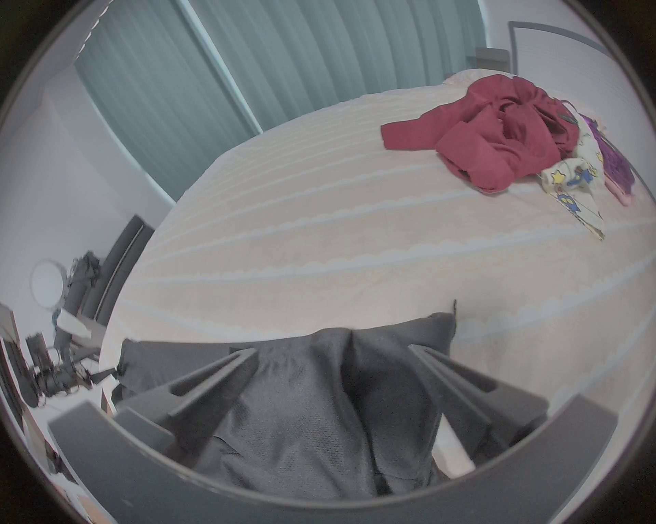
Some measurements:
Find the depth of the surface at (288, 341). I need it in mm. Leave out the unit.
151
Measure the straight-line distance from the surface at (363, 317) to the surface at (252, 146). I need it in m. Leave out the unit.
0.955
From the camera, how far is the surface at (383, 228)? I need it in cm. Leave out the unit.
18.8
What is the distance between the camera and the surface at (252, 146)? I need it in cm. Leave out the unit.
74.3
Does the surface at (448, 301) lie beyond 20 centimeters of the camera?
No.
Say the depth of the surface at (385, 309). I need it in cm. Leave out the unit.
14.1
